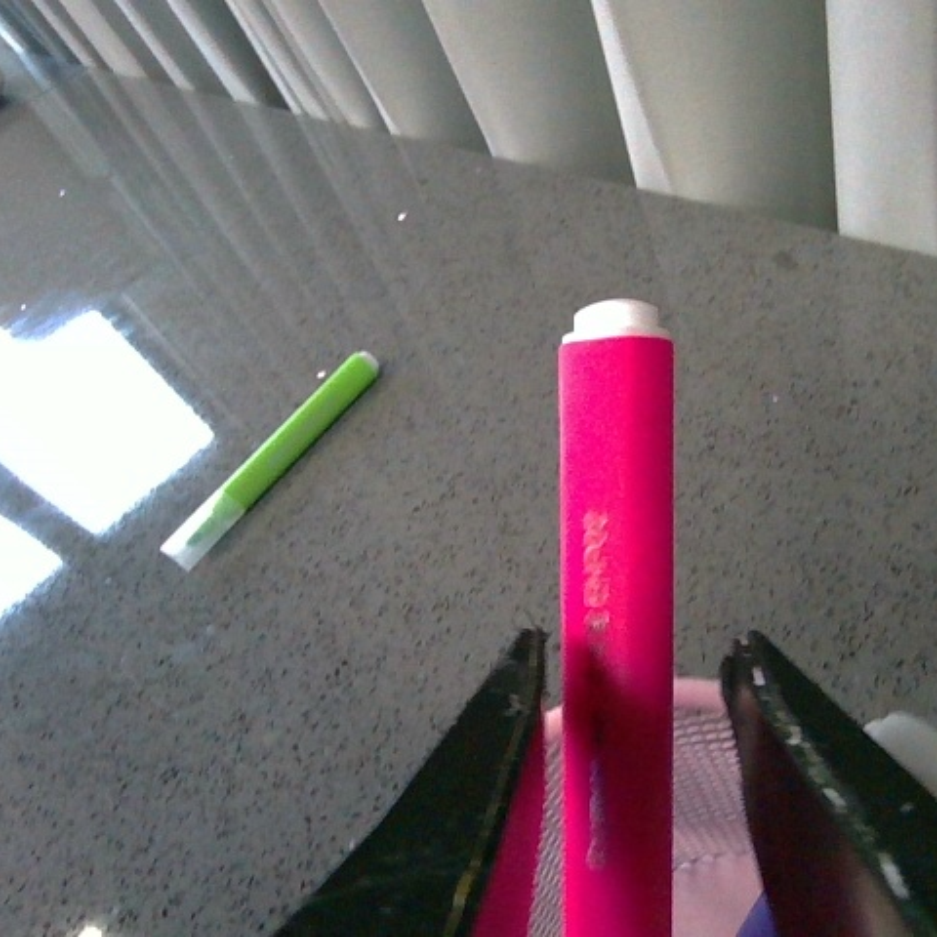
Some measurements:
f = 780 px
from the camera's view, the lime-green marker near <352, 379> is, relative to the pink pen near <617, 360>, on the left.
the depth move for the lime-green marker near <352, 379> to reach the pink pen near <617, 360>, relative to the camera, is closer
